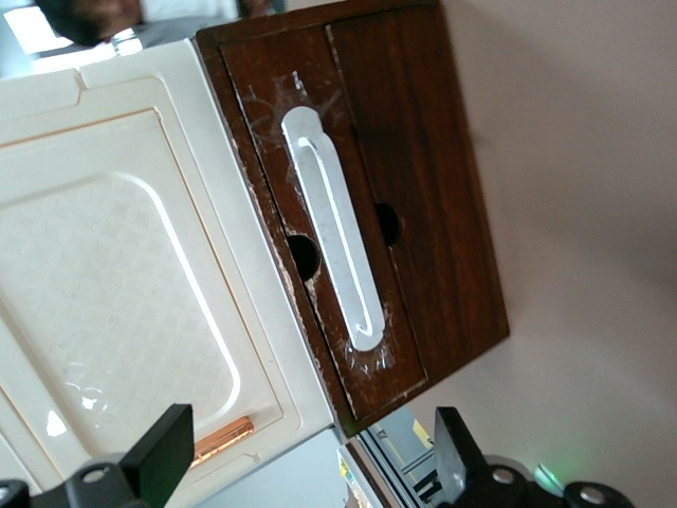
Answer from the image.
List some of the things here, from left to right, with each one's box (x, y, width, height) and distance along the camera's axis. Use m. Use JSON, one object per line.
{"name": "white cabinet", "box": [0, 41, 331, 465], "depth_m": 0.297}
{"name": "dark brown wooden drawer", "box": [197, 0, 311, 434], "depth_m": 0.332}

